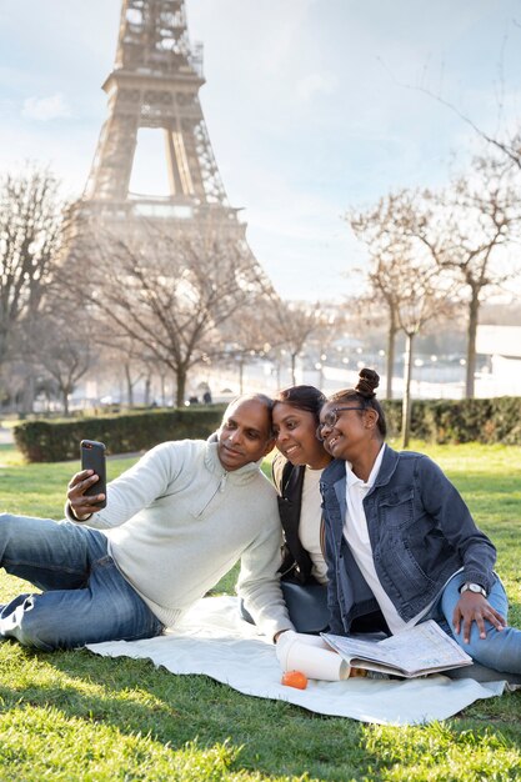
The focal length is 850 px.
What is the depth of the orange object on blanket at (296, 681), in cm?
340.6
